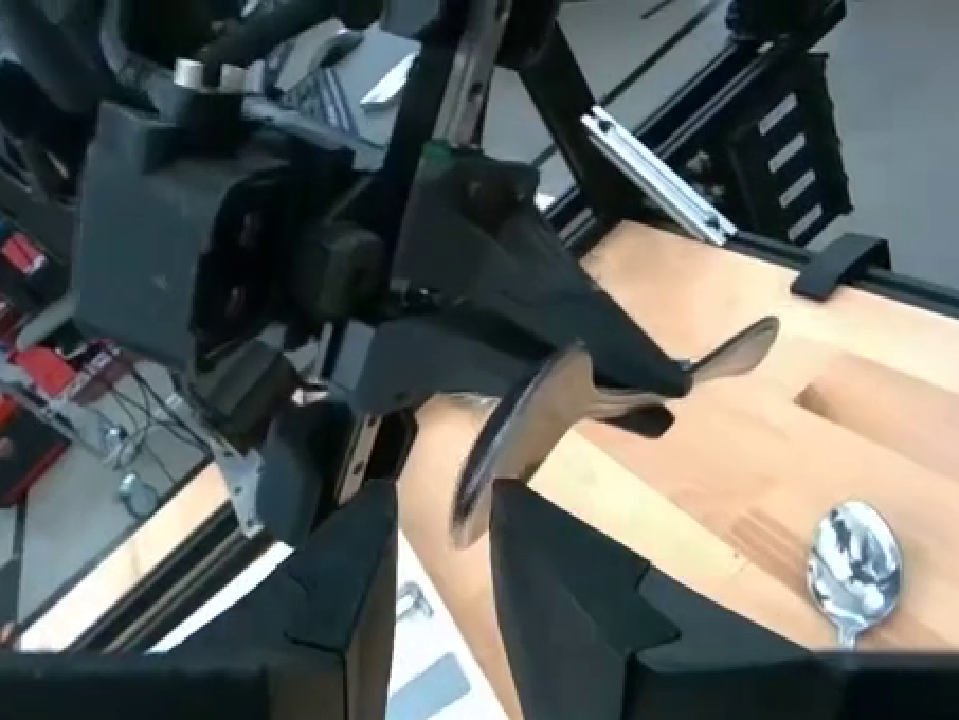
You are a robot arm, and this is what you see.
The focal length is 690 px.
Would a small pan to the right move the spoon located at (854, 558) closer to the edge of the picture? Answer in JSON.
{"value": "no"}
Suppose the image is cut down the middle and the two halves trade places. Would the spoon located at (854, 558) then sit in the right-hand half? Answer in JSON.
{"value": "no"}
